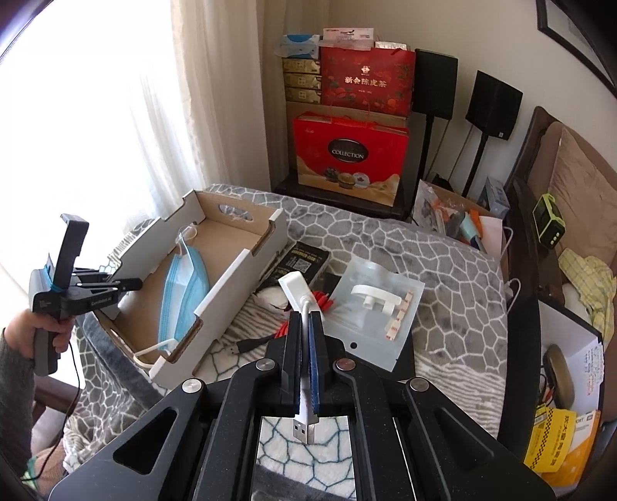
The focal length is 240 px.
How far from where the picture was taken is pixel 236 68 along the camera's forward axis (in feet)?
1.32

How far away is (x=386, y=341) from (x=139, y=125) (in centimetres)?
60.0

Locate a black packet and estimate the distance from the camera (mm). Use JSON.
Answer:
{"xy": [305, 260], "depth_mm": 297}

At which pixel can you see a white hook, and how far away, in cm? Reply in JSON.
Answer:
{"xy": [377, 293], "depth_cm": 26.5}

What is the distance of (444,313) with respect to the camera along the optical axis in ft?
0.87

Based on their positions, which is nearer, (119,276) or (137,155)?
(119,276)

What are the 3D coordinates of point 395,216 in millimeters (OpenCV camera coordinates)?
(282, -121, 680)

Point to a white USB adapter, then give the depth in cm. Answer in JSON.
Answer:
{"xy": [295, 287], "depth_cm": 13.8}

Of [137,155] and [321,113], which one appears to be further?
[321,113]

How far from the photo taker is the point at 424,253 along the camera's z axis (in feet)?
1.09

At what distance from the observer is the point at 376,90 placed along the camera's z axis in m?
0.53

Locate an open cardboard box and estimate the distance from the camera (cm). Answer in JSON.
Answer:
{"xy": [231, 278], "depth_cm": 23.7}

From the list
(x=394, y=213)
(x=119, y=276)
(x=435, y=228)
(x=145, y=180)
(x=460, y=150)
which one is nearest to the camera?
(x=119, y=276)

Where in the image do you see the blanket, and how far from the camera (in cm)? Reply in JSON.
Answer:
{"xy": [444, 262], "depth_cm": 32.0}

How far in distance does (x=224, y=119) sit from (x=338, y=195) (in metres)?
0.43

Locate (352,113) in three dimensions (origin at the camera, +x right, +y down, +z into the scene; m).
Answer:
(0.147, -0.421, 0.602)

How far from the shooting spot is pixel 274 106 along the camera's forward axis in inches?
25.27

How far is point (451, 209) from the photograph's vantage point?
62.0 centimetres

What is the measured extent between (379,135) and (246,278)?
52.0cm

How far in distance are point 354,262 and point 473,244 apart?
0.48 metres

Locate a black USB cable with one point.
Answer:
(247, 345)

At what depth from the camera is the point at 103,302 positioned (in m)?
0.22

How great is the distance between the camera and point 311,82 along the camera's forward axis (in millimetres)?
596
